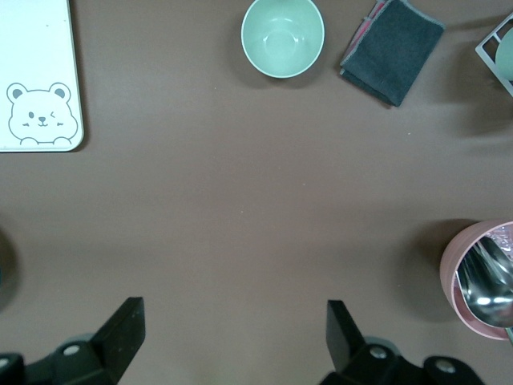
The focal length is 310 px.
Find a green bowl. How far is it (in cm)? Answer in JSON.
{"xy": [282, 34], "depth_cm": 47.6}
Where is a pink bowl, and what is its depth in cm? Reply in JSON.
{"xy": [463, 241], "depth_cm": 47.6}
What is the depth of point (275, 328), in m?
0.58
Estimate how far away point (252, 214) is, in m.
0.54
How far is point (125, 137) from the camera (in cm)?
52.1
